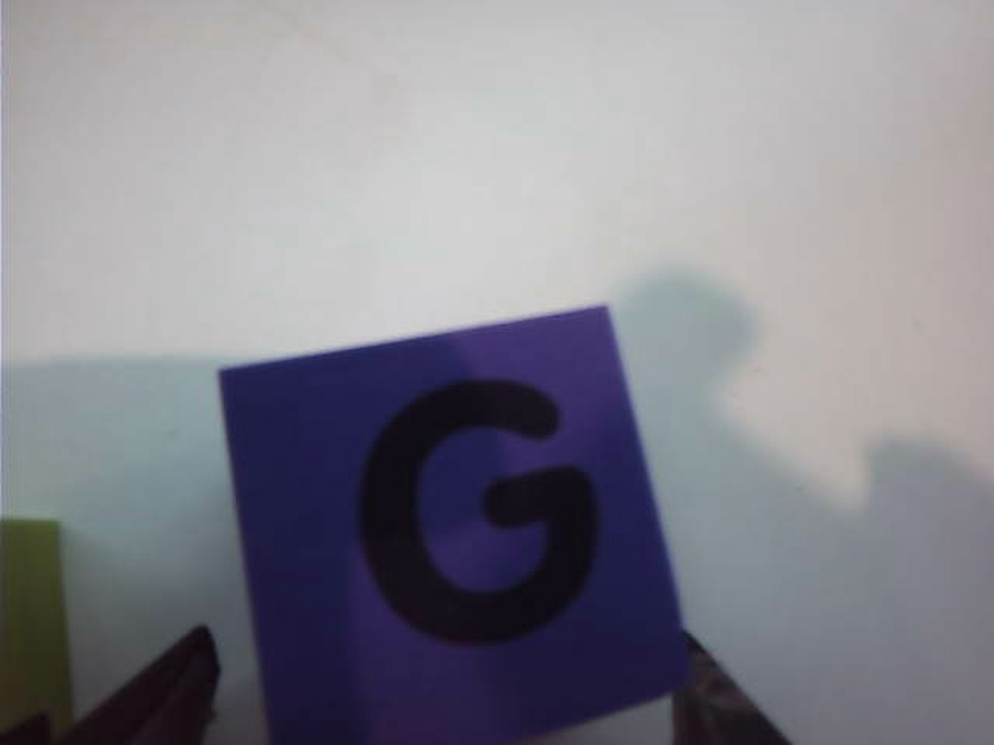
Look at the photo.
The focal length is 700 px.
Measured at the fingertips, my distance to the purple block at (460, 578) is 16 mm.
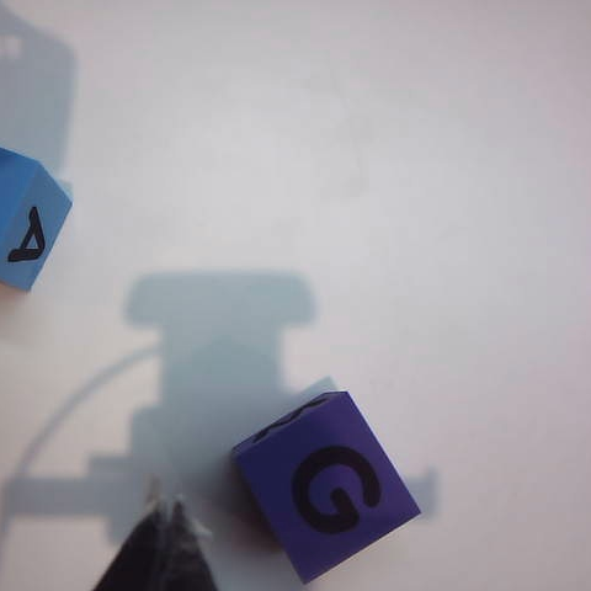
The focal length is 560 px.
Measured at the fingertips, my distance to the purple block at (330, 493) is 128 mm.
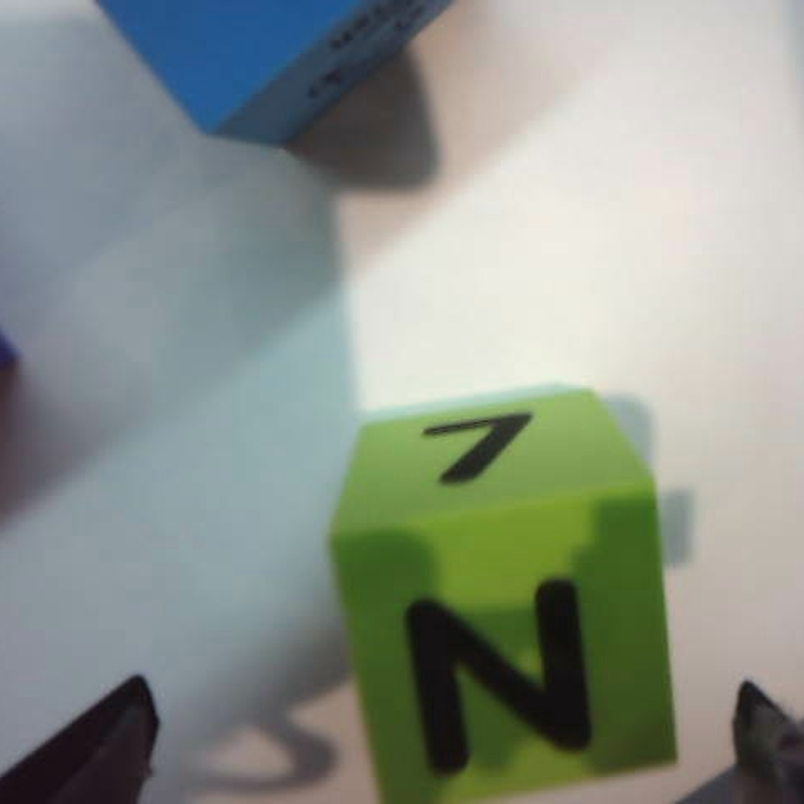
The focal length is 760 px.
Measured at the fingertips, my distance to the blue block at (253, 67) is 83 mm.
